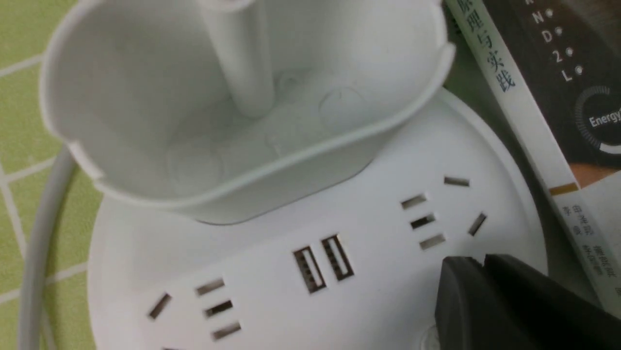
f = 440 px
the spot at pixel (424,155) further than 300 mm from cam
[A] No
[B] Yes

A

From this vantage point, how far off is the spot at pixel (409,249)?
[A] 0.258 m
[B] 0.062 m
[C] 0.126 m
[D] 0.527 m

C

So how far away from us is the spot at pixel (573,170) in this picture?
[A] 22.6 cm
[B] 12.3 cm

B

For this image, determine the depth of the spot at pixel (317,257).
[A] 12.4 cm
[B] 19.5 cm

A

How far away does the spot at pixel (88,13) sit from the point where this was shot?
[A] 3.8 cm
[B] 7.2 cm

B

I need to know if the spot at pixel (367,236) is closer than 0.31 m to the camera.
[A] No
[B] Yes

B

